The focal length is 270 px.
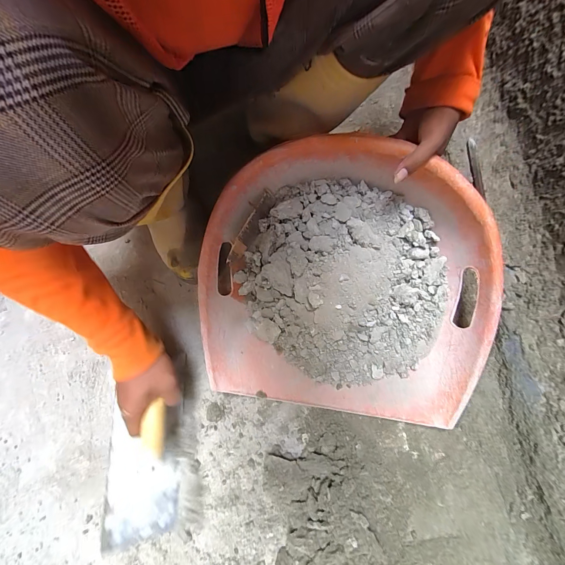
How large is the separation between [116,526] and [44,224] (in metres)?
0.425

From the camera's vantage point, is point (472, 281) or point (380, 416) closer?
point (380, 416)

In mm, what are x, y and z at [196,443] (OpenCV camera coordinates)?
(-136, 256, 434)

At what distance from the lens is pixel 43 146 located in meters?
0.134

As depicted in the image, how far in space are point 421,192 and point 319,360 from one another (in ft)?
0.998

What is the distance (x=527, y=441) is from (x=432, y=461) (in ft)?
0.433

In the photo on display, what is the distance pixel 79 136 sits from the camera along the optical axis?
0.141 m

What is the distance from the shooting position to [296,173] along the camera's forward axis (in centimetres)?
45.4

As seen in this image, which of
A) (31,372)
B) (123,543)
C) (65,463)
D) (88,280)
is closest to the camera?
(88,280)

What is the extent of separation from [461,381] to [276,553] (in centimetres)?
36.1

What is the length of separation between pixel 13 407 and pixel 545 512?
0.828 meters

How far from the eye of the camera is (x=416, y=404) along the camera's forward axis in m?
0.414

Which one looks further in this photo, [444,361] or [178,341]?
[178,341]

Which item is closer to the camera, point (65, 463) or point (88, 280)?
point (88, 280)

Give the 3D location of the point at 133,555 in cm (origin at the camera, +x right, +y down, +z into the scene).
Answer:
(-21.5, 39.4, 39.4)

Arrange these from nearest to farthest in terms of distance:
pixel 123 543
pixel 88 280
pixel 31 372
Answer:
pixel 88 280
pixel 123 543
pixel 31 372

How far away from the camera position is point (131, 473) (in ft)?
1.285

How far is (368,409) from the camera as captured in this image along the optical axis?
42.2cm

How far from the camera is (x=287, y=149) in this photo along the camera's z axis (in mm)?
405

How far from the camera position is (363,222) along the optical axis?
1.462ft

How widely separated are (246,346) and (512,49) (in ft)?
2.300

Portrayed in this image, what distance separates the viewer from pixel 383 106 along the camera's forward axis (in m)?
0.639

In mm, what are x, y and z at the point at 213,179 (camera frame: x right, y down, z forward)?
(-133, -197, 526)
